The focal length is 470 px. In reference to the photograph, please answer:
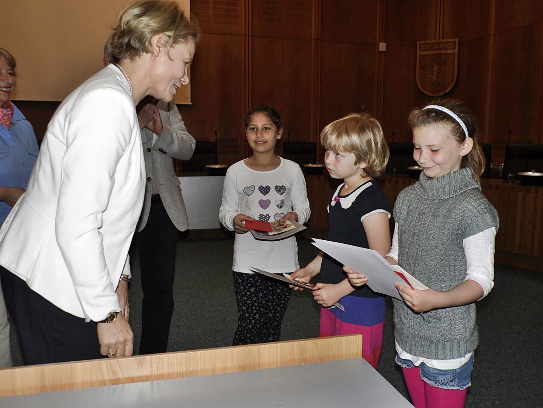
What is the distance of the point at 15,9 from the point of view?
675 cm

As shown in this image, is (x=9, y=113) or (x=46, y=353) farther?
(x=9, y=113)

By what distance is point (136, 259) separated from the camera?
5.30m

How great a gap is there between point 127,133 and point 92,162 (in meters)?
0.12

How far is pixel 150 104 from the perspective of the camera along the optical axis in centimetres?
184

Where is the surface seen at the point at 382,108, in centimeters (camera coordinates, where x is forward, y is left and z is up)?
(861, -205, 177)

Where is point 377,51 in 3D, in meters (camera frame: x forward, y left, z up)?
(8.51, -1.94, 2.79)

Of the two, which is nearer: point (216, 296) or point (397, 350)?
point (397, 350)

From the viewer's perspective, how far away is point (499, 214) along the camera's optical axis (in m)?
4.51

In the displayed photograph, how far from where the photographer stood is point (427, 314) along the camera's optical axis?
1.36 m

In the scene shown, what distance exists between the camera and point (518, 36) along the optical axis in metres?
6.95

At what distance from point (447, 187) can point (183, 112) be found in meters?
6.92

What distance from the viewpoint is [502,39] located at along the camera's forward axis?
23.7 feet

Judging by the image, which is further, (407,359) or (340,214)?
(340,214)

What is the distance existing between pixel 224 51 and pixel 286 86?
3.99ft

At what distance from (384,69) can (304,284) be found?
7853 millimetres

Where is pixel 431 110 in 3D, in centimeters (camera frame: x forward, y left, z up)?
(137, -47, 28)

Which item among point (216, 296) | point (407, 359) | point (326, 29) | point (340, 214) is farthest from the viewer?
point (326, 29)

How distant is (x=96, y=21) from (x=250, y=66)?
2506mm

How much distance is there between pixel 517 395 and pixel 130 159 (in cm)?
222

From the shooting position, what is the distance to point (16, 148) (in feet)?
6.73

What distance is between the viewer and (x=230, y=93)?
795 cm

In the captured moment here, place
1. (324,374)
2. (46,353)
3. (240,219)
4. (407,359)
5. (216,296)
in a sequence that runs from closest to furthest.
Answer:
(324,374) → (46,353) → (407,359) → (240,219) → (216,296)
